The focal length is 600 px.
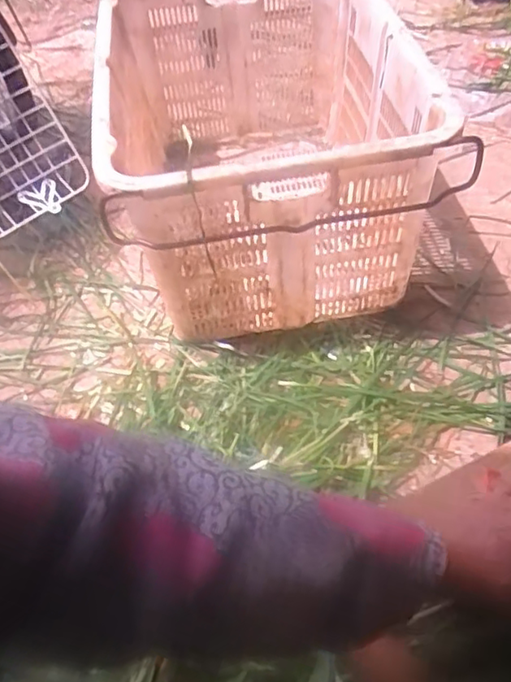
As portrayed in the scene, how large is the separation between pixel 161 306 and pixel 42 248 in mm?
312

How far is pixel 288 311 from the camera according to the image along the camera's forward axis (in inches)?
39.58

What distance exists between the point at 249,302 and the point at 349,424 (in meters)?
0.257

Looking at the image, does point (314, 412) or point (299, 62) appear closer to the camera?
point (314, 412)

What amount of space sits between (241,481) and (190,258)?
55.1 cm

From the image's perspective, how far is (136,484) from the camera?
0.341 m

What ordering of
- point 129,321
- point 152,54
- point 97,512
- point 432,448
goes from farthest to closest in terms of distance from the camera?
point 152,54
point 129,321
point 432,448
point 97,512

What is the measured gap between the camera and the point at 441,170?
1357 millimetres

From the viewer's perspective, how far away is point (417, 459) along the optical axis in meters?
0.894

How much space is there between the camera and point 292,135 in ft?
4.802

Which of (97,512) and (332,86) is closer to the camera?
(97,512)

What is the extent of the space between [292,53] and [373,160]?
2.870 feet

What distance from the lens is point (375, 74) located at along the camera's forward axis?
42.87 inches

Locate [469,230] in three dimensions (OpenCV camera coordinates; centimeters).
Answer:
(44.2, -22.8, 123.2)

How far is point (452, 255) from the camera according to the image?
117.8 centimetres

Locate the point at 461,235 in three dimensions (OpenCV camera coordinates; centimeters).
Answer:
(42.1, -21.6, 121.9)

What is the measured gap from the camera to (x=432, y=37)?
181.5 centimetres

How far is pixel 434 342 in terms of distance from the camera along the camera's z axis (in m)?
1.037

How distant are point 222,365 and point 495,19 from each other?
151.3cm

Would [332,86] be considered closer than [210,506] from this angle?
No

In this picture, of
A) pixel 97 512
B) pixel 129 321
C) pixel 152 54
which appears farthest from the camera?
pixel 152 54

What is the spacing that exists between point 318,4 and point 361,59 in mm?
227

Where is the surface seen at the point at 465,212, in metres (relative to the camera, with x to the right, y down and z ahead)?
(0.446, -0.273, 1.264)
